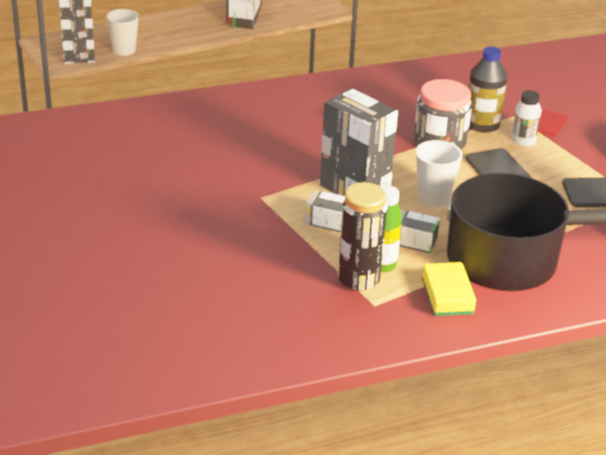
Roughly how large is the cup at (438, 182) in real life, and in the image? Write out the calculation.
Actual span ≈ 10.2 cm
Edges: (438, 141), (438, 206)
Span in the image = 206 - 141 = 65 px
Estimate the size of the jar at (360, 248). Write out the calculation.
Actual span ≈ 15.5 cm
Edges: (357, 289), (366, 183)
Span in the image = √((366 - 357)² + (289 - 183)²) = 106 px
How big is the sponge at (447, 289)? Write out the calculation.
Actual span ≈ 6.2 cm
Edges: (426, 290), (470, 288)
Span in the image = √((470 - 426)² + (290 - 288)²) = 44 px
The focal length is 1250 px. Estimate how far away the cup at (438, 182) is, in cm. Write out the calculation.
Distance = focal length · actual span / span in the image = 1250 · 10.2 / 65 = 196.2 cm
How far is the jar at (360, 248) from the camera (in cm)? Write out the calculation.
Distance = focal length · actual span / span in the image = 1250 · 15.5 / 106 = 182.8 cm
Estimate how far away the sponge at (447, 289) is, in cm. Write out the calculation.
Distance = focal length · actual span / span in the image = 1250 · 6.2 / 44 = 176.1 cm
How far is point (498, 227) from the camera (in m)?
1.926
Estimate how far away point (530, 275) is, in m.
1.791
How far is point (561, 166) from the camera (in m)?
2.083
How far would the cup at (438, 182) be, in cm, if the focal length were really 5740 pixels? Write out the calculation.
Distance = focal length · actual span / span in the image = 5740 · 10.2 / 65 = 900.7 cm
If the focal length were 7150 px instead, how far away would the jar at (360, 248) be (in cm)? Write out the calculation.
Distance = focal length · actual span / span in the image = 7150 · 15.5 / 106 = 1045.5 cm
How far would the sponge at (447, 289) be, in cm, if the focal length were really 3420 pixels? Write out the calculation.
Distance = focal length · actual span / span in the image = 3420 · 6.2 / 44 = 481.9 cm
